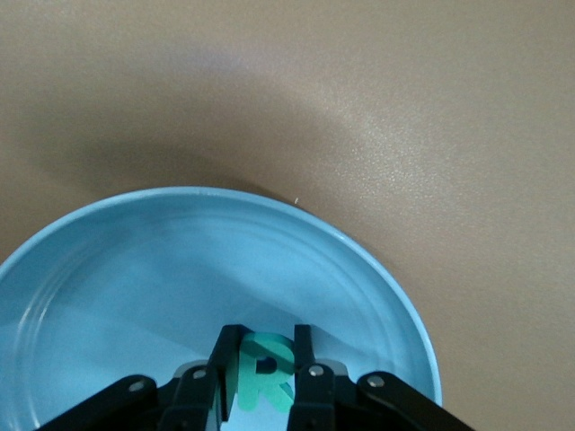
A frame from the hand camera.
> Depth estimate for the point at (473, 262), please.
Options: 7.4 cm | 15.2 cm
15.2 cm
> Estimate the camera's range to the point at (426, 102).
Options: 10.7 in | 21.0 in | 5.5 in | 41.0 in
5.5 in
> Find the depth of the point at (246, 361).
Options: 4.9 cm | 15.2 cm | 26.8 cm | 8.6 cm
15.2 cm
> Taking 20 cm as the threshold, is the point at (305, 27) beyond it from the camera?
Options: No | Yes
No
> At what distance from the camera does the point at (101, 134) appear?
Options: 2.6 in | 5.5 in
5.5 in
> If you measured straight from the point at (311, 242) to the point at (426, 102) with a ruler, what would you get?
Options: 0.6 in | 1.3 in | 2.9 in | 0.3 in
2.9 in
